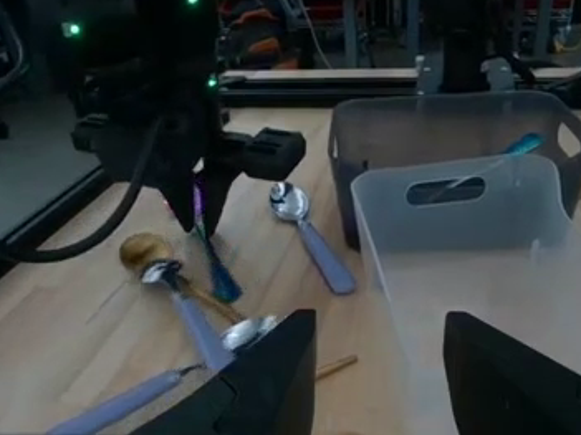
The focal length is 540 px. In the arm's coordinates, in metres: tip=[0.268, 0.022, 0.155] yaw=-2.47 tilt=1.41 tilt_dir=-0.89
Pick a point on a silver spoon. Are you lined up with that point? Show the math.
Silver spoon: pixel (288, 199)
Spot straight below the gripper: below the picture
Gap right in the picture ≈ -0.064 m
Gap up in the picture ≈ 0.357 m
Picture right, in the arm's axes = (cos(yaw), sin(yaw)) = (cos(-2.47), sin(-2.47)) = (-0.783, -0.622)
Picture up, in the arm's axes = (-sin(yaw), cos(yaw)) = (0.622, -0.783)
Move = gap right × picture right + gap up × picture up = -0.064 × (-0.783, -0.622) + 0.357 × (0.622, -0.783) = (0.272, -0.240) m
New position = tip + move = (0.268, 0.022) + (0.272, -0.240) = (0.540, -0.218) m
Length of the move = √(0.272² + (-0.240)²) = 0.363 m
Lined up (within 0.02 m)? 0.363 ≥ 0.02, so no
